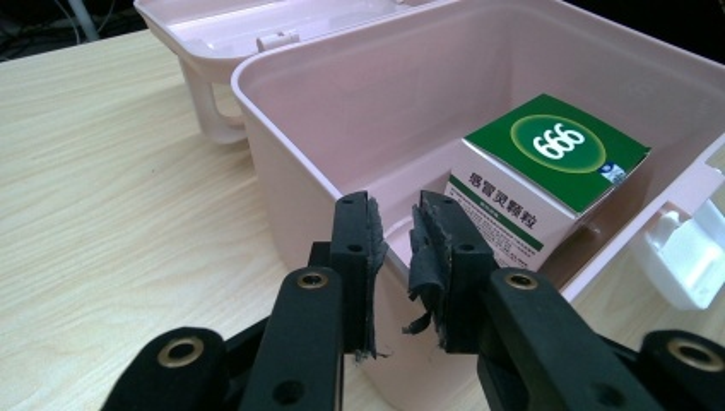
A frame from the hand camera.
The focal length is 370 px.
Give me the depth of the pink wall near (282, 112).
roughly 19.8 cm
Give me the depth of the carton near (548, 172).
roughly 20.1 cm
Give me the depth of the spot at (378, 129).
roughly 26.0 cm
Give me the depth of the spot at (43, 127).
roughly 31.9 cm
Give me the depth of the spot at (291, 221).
roughly 18.6 cm
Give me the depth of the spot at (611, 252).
roughly 11.5 cm
